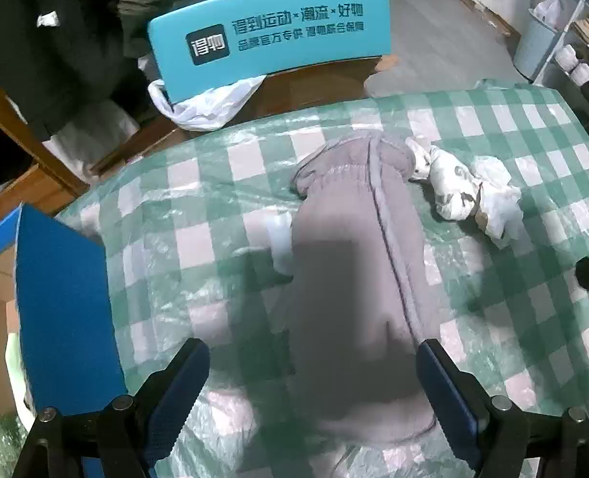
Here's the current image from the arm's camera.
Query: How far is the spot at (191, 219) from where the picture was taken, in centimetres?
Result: 24.4 centimetres
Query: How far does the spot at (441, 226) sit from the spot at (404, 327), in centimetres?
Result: 12.7 centimetres
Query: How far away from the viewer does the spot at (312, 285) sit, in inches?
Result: 7.3 inches
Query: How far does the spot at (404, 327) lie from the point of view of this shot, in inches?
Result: 6.1 inches
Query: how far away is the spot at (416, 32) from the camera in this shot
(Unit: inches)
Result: 35.6 inches
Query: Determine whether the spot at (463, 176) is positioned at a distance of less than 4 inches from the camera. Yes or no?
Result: no
